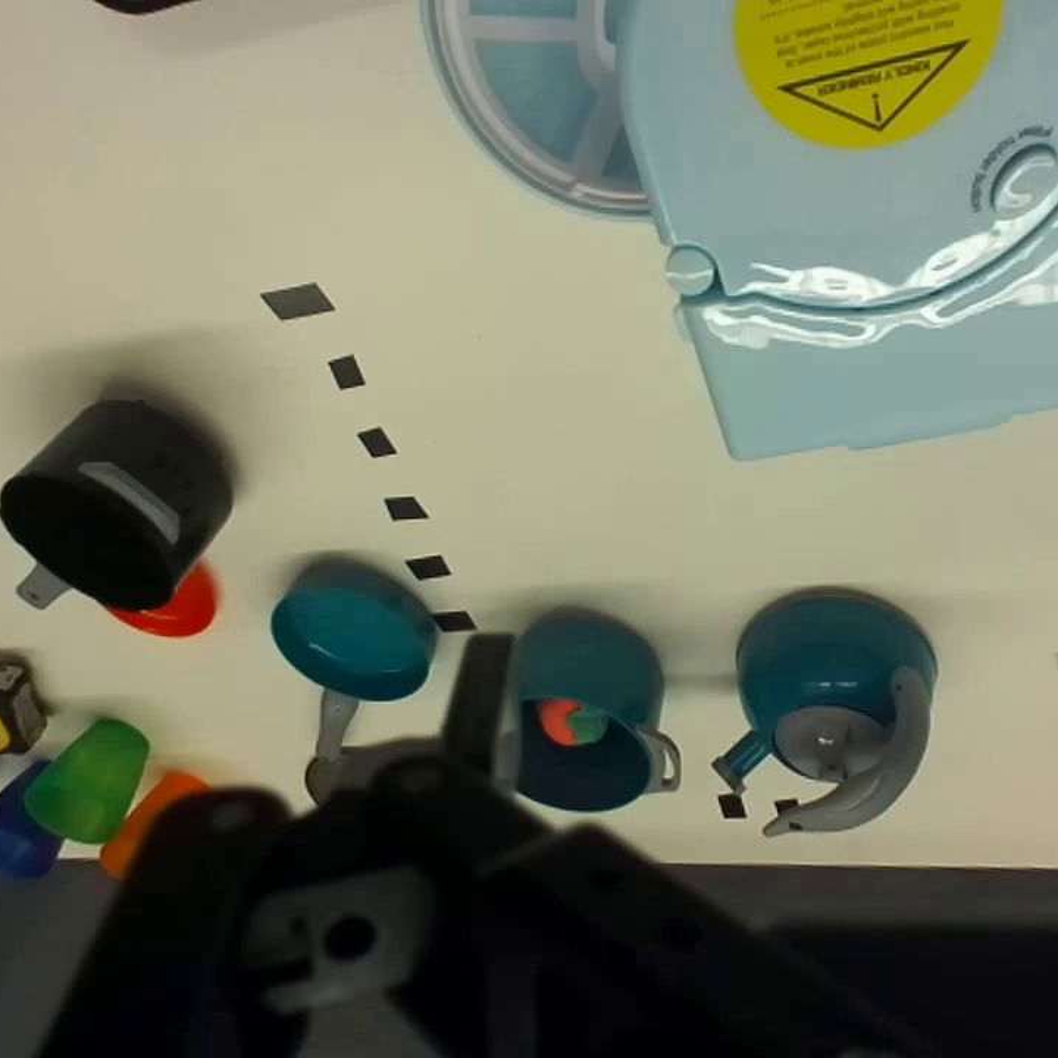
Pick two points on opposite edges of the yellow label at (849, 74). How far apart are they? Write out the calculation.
Physical size ≈ 6.1 cm
Endpoints: (744, 74), (980, 74)
Size in pixels = 980 - 744 = 236 px
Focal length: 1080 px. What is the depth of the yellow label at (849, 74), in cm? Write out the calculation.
Depth = focal length · physical size / size in pixels = 1080 · 6.1 / 236 = 27.9 cm
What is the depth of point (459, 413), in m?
0.655
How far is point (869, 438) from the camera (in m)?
0.358
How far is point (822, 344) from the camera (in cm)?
33.9
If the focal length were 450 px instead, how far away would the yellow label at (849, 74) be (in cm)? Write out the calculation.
Depth = focal length · physical size / size in pixels = 450 · 6.1 / 236 = 11.6 cm
